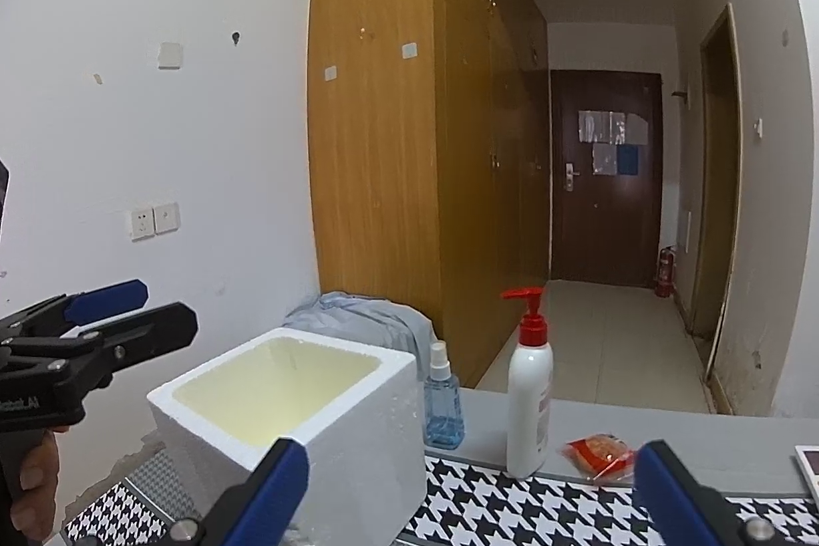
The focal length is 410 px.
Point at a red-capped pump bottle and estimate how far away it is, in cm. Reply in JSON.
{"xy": [528, 400], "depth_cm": 38.1}
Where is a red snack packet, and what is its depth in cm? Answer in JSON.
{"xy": [604, 457], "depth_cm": 40.4}
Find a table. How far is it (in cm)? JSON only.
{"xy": [737, 447], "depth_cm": 42.0}
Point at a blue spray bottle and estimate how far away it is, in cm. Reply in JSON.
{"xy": [443, 407], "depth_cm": 45.9}
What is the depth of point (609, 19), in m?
2.79
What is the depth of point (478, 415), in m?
0.54
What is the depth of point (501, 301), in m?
2.37
